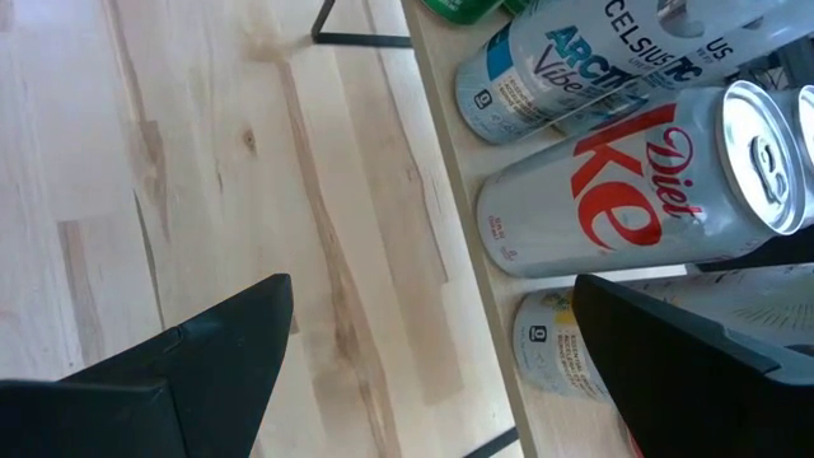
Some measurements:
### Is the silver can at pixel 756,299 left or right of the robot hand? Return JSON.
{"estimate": "right"}

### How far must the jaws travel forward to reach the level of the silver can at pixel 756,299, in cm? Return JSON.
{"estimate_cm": 2.1}

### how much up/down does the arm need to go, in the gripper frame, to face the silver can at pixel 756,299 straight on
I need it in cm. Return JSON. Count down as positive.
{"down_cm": 1.4}

